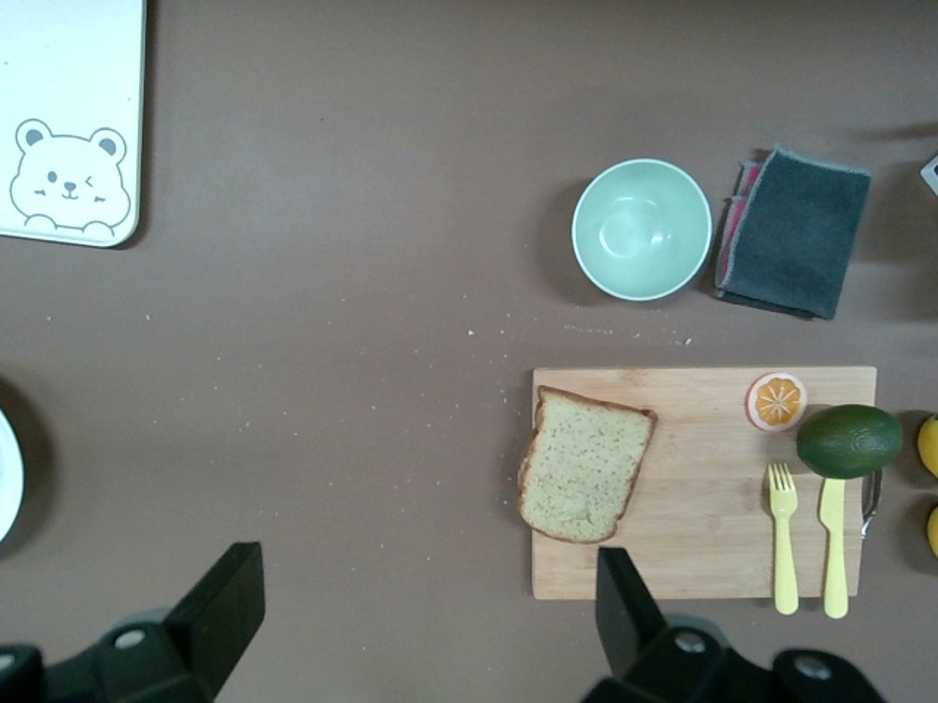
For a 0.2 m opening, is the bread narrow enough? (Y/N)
Y

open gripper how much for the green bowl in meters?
0.118 m

